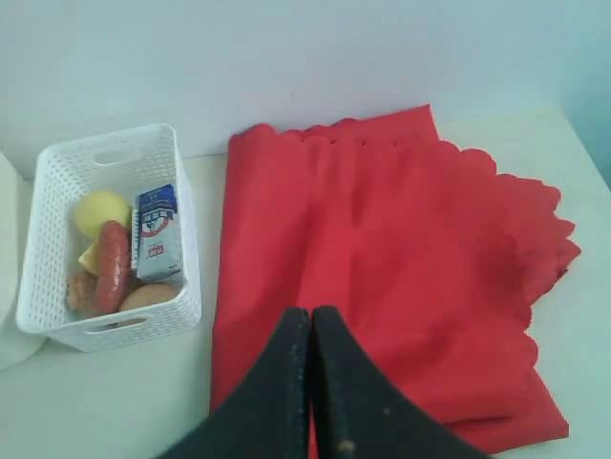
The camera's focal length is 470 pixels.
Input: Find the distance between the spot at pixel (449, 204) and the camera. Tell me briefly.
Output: 0.51 m from the camera.
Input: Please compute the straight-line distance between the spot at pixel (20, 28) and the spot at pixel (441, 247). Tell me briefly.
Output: approx 0.45 m
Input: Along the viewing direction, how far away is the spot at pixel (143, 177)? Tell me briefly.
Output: Maybe 0.56 m.
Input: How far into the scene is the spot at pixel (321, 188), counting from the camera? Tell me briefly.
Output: It's roughly 0.54 m from the lens.
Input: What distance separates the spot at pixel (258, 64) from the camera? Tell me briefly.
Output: About 0.49 m.
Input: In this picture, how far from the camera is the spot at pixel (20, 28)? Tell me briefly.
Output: It's about 0.42 m away.
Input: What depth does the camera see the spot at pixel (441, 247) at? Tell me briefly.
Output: It's roughly 0.48 m from the lens.
